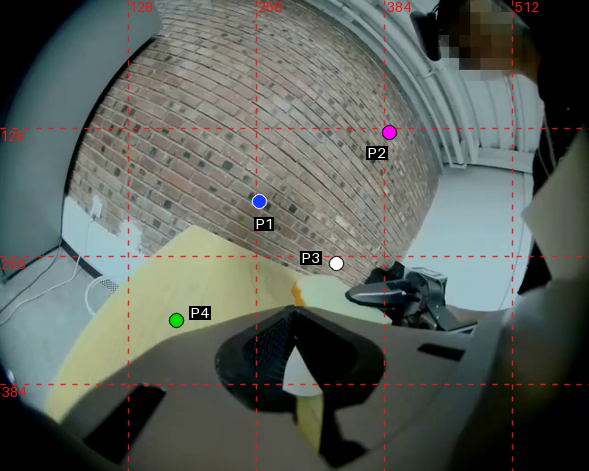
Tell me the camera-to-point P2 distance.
80.6 cm
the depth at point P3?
97.3 cm
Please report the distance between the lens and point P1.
67.7 cm
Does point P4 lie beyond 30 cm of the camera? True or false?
false
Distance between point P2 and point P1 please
112.6 cm
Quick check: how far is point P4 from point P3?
96.0 cm
